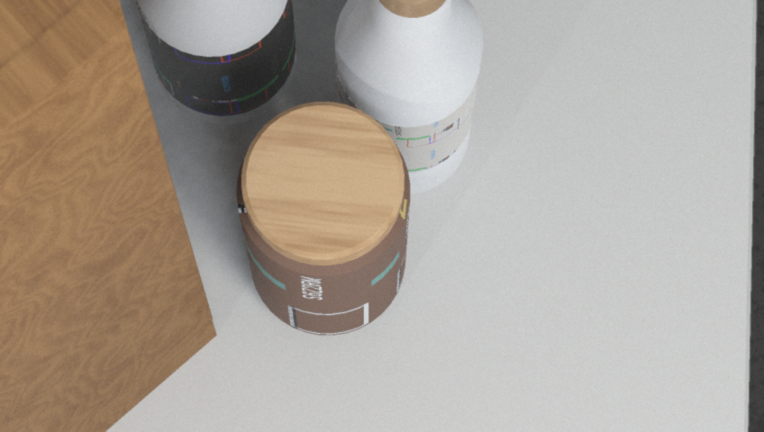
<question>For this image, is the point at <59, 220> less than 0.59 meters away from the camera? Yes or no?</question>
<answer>No.</answer>
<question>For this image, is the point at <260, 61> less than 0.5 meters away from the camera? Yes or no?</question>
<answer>No.</answer>
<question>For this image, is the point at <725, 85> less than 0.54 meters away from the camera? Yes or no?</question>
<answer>No.</answer>
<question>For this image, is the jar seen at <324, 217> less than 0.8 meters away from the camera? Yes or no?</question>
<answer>No.</answer>
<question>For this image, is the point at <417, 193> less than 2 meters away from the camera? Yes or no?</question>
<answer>Yes.</answer>
